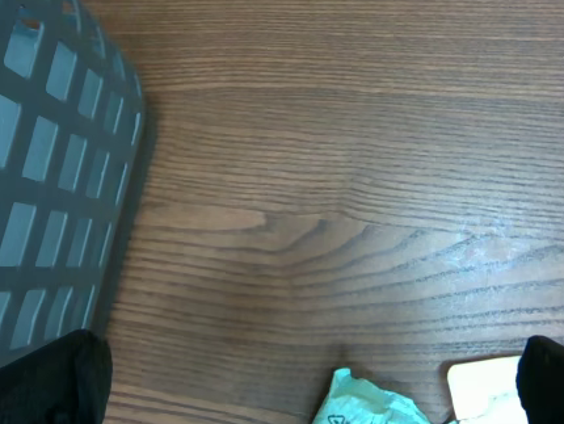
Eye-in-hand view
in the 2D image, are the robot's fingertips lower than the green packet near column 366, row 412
No.
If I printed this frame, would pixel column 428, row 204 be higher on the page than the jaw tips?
Yes.
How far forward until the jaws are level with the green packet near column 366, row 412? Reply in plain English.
The fingertips would draw even with the green packet near column 366, row 412 after a forward move of 0.088 metres.
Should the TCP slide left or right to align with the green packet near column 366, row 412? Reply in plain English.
Relative to the gripper, the green packet near column 366, row 412 is on the right.
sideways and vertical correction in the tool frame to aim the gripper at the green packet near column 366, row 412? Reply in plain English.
To line the gripper up with the green packet near column 366, row 412 in its own frame, it should move 0.031 metres to the right and 0.133 metres down.
